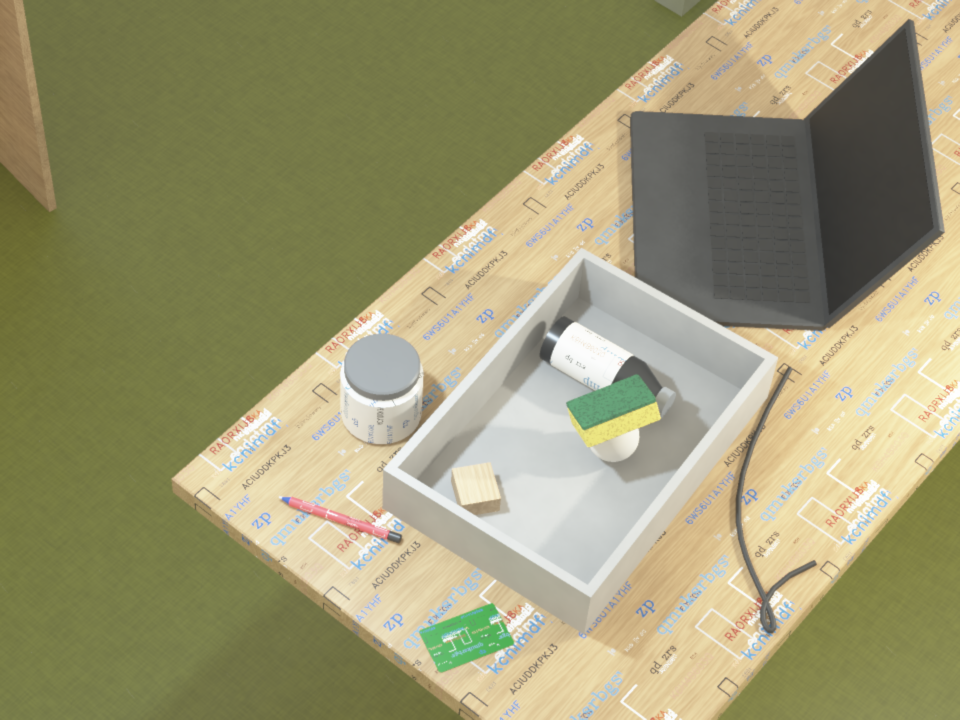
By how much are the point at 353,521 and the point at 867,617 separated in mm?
1036

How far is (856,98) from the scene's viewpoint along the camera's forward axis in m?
2.556

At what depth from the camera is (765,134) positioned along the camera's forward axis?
2.631 meters

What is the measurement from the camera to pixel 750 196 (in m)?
2.566

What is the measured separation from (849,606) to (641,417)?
2.912 ft

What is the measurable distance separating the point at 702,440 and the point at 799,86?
0.634 metres

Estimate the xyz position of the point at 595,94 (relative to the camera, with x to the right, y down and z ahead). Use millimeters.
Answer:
(196, -450, 3607)

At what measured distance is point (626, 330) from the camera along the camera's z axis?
2.445 m

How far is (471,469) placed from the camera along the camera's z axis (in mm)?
2289

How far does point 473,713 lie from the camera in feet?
7.044

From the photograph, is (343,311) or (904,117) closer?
(904,117)

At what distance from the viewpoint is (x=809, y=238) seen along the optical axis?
2532 millimetres

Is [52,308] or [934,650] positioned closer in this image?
[934,650]

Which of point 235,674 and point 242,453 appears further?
point 235,674

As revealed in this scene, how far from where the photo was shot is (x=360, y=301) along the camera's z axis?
3312 millimetres

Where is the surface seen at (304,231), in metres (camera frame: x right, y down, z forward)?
(-0.280, -0.205, 3.392)

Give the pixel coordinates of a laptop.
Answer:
(789,199)

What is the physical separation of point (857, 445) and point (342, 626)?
0.897 m
